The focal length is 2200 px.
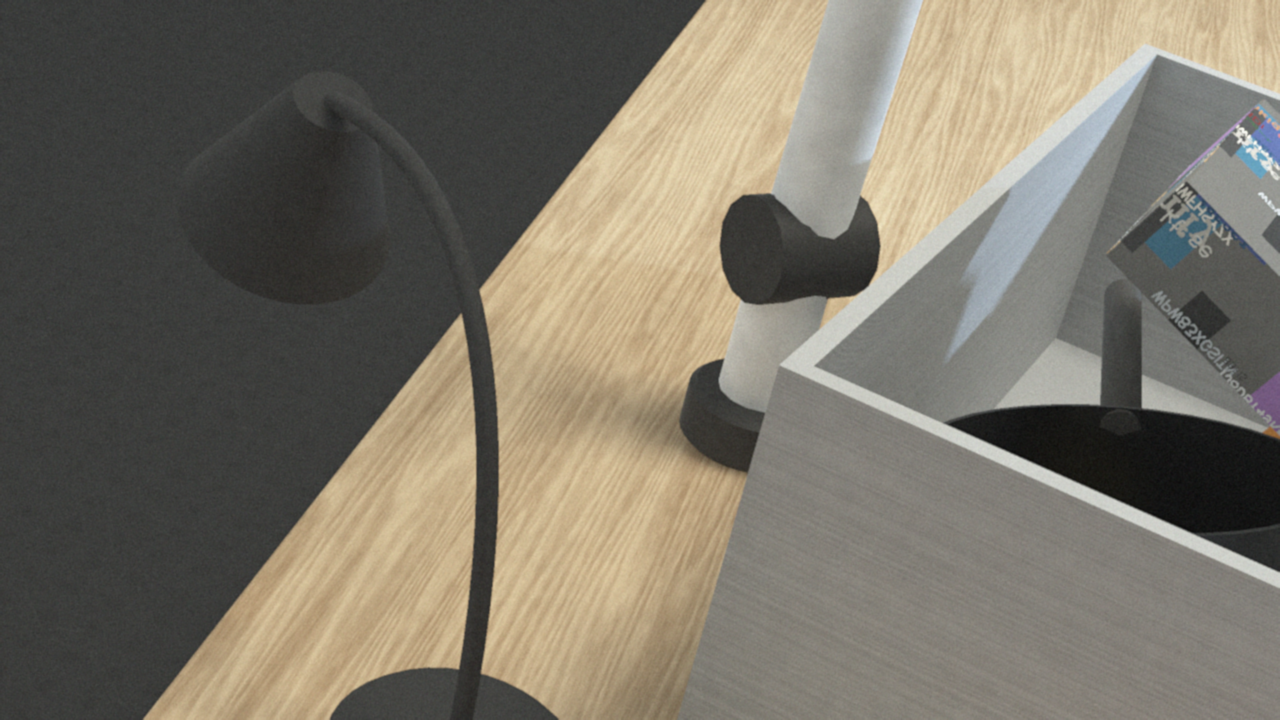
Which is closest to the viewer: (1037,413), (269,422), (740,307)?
(1037,413)

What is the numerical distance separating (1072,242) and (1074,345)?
0.389ft

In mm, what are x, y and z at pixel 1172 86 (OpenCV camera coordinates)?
(348, -179, 1442)

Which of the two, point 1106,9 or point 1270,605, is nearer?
point 1270,605

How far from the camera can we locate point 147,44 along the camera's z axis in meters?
3.638

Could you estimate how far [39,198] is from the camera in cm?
310.7

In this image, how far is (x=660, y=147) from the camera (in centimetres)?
168.7

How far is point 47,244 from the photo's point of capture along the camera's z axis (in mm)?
3001

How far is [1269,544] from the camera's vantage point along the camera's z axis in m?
0.979

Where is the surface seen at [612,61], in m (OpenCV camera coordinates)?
(-0.050, -0.544, 4.017)

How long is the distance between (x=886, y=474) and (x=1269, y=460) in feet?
0.858

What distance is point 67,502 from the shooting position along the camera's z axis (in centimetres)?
250.7

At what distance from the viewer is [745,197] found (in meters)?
1.254

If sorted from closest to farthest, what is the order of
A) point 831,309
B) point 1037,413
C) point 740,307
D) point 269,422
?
point 1037,413, point 740,307, point 831,309, point 269,422

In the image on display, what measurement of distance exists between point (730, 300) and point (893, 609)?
0.538 m

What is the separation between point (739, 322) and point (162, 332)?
1720 millimetres

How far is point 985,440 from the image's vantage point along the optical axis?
3.749 feet

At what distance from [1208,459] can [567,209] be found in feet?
1.855

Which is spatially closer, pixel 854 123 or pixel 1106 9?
pixel 854 123

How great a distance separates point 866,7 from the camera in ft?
3.846

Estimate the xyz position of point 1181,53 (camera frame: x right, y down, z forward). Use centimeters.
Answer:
(53.0, -30.0, 215.7)

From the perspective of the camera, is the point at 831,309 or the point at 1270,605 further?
the point at 831,309

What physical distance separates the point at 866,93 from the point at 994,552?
341 millimetres
